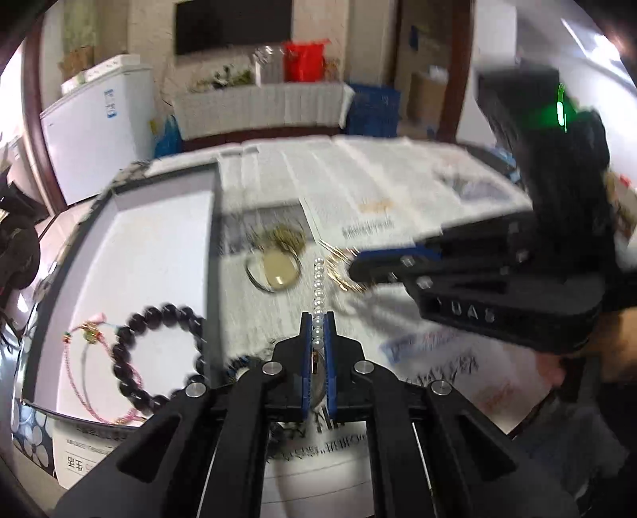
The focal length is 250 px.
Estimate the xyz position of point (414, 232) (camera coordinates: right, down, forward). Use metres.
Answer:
(0.110, -0.033, 0.254)

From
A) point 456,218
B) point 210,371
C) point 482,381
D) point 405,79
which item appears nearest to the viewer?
point 210,371

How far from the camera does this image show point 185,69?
127.8 cm

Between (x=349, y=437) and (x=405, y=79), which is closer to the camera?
(x=349, y=437)

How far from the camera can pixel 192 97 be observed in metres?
1.201

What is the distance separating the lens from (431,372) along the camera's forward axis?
0.470 ft

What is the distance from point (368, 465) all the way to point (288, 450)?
0.154ft

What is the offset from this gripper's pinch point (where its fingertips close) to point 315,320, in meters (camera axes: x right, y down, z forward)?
(0.000, -0.006, -0.012)

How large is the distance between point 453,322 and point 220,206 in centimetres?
26.9

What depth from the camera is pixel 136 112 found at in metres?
1.065

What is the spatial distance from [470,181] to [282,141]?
15.23 inches

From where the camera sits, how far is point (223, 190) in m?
0.305

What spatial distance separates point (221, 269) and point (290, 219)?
0.309ft

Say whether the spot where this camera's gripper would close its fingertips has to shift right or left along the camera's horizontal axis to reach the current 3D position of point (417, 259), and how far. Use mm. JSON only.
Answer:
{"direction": "right", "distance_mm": 58}

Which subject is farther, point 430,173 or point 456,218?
point 430,173

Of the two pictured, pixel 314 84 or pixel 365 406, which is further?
pixel 314 84

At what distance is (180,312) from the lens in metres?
0.158

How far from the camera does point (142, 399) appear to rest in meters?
0.108

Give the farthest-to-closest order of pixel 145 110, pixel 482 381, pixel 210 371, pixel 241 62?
pixel 241 62
pixel 145 110
pixel 482 381
pixel 210 371

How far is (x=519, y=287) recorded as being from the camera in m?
0.066

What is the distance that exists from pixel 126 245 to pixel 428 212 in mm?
372

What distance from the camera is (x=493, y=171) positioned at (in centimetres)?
47.3

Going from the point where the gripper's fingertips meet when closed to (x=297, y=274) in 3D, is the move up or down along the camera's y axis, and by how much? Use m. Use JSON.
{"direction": "up", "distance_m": 0.024}

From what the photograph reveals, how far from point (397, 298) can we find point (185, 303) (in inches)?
6.79

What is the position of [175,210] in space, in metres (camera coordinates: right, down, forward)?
(-0.176, -0.065, 0.269)

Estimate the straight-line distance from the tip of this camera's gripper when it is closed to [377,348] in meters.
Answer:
0.058

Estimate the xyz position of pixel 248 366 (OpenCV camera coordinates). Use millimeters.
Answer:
(-43, 67, 144)
